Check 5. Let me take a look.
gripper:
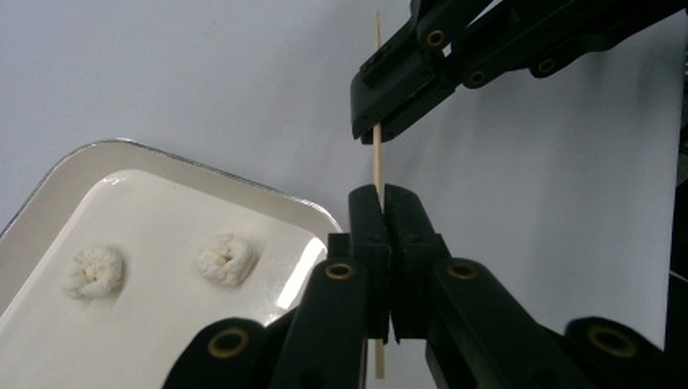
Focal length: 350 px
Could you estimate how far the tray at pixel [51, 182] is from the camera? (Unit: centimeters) Around 16.3 cm.
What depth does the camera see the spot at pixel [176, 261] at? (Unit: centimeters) Around 16.2 cm.
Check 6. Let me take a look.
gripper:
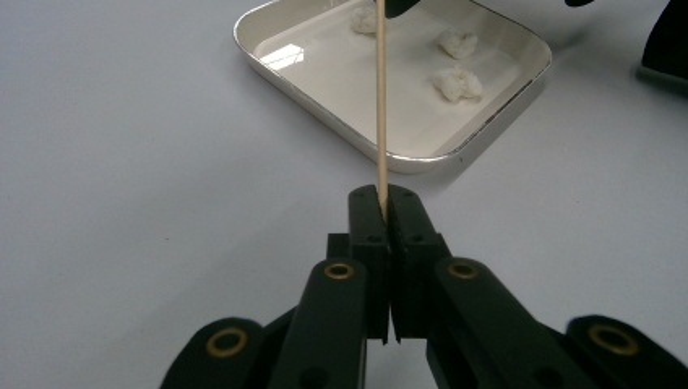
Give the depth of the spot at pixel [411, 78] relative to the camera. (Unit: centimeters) Around 21.3 cm.
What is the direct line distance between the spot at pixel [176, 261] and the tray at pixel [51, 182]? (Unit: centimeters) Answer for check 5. Around 7.0 cm.
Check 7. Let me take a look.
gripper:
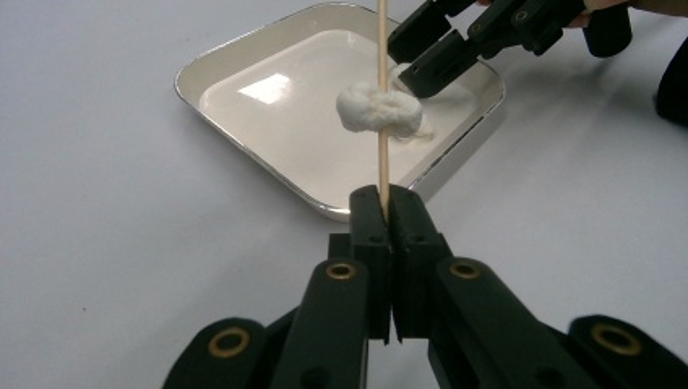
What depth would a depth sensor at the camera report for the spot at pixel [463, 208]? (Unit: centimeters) Around 17.4 cm.
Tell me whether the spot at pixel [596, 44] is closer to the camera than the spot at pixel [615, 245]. No.
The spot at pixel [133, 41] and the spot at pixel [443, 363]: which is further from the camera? The spot at pixel [133, 41].
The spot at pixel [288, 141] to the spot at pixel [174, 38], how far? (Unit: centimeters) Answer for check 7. Around 14.0 cm.
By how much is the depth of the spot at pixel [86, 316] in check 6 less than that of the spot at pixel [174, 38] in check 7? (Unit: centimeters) 12.8 cm.
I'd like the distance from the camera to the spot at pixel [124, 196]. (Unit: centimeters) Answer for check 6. Around 15.5 cm.
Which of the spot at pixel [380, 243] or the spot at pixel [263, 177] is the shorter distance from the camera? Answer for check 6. The spot at pixel [380, 243].
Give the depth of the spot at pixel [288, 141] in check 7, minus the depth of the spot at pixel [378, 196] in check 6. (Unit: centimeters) 9.5 cm.
